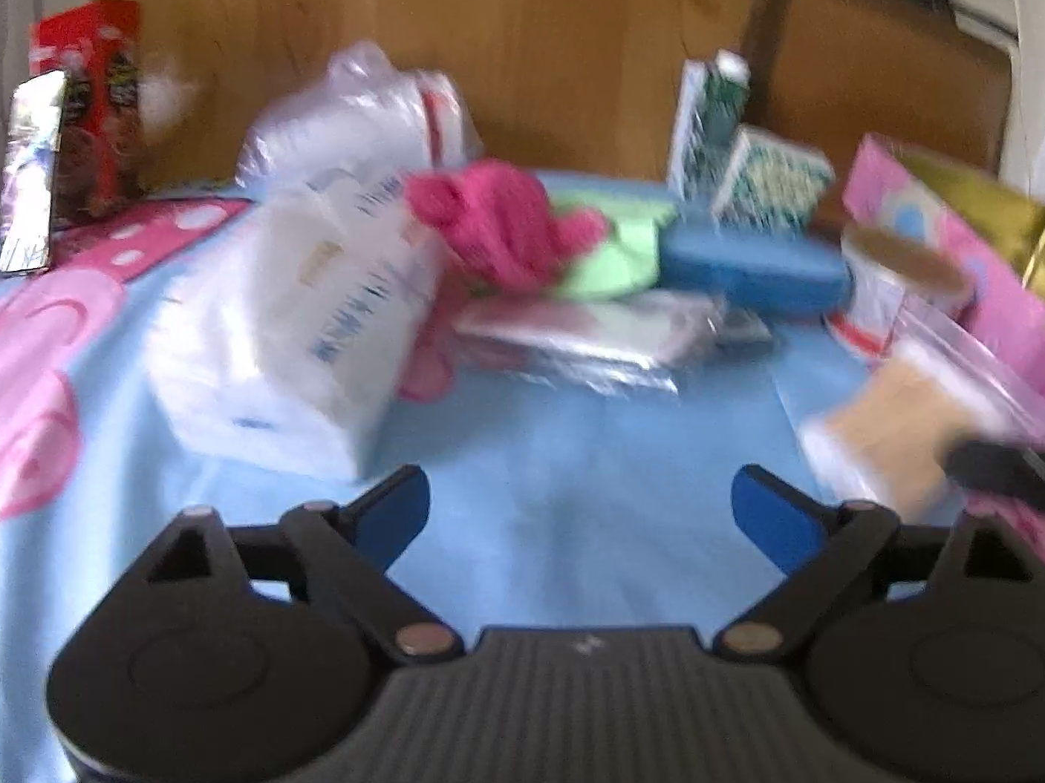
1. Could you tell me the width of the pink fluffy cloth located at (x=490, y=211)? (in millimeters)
57 mm
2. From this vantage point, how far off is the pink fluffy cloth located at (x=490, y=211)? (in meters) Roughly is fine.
0.23 m
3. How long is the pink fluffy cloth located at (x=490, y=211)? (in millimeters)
83 mm
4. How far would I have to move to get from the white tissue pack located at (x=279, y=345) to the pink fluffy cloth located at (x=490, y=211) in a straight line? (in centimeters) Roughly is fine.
11 cm
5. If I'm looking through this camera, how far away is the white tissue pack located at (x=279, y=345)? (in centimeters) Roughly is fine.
15 cm
